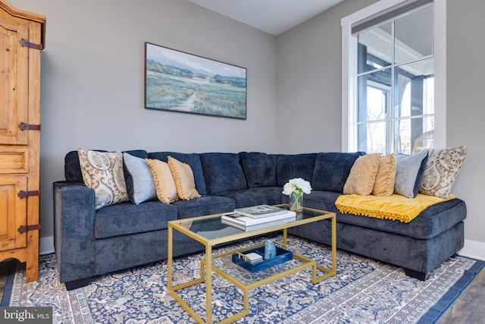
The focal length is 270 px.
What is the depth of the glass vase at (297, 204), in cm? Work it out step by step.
Edge pixels: (296, 195), (296, 212)
Actual size ≈ 13.3 cm
Size in the image = 212 − 195 = 17 px
Distance from the camera = focal length × actual size / size in the image = 270 × 13.3 / 17 = 211.2 cm
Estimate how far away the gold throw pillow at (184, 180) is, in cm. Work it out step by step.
Edge pixels: (170, 156), (185, 200)
Actual size ≈ 42.3 cm
Size in the image = √((185 − 170)² + (200 − 156)²) = 46 px
Distance from the camera = focal length × actual size / size in the image = 270 × 42.3 / 46 = 248.3 cm
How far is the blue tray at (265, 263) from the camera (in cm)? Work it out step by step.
Edge pixels: (237, 265), (291, 251)
Actual size ≈ 34.5 cm
Size in the image = √((291 − 237)² + (265 − 251)²) = 56 px
Distance from the camera = focal length × actual size / size in the image = 270 × 34.5 / 56 = 166.3 cm
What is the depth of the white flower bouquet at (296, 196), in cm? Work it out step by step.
Edge pixels: (296, 177), (296, 212)
Actual size ≈ 24.4 cm
Size in the image = 212 − 177 = 35 px
Distance from the camera = focal length × actual size / size in the image = 270 × 24.4 / 35 = 188.2 cm
